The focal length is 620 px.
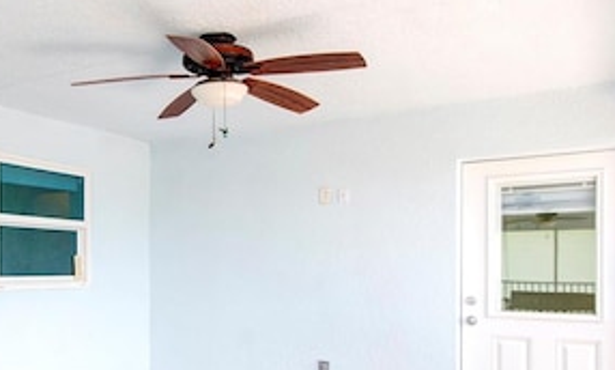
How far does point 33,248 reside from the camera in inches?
171

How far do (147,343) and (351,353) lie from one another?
1906 millimetres

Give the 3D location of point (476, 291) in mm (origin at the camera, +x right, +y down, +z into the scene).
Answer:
(1114, 755, 4587)

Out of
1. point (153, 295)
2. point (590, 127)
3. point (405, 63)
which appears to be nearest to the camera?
point (405, 63)

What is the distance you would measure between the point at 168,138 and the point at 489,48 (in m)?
2.86

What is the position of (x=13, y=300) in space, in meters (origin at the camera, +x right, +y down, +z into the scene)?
(-2.10, 0.82, 4.07)

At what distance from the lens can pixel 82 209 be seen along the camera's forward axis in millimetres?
4845

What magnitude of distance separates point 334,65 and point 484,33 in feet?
2.87

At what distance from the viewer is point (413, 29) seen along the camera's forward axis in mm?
3169

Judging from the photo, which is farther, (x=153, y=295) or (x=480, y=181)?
(x=153, y=295)

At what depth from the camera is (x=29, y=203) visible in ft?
14.3

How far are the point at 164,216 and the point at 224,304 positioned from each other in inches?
39.5

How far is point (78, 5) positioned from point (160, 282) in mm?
3370

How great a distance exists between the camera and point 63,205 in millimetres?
4700

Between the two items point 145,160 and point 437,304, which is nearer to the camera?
point 437,304

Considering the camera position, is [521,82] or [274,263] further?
[274,263]

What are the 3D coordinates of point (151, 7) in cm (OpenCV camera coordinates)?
(-68, -76, 265)

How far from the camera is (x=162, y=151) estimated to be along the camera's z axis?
5.61 m

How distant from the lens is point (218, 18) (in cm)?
281

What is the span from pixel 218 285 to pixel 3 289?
1.87 m

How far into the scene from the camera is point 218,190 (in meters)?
5.37

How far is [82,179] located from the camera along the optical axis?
487 centimetres

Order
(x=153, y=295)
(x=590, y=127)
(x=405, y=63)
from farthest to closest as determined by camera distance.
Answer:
1. (x=153, y=295)
2. (x=590, y=127)
3. (x=405, y=63)
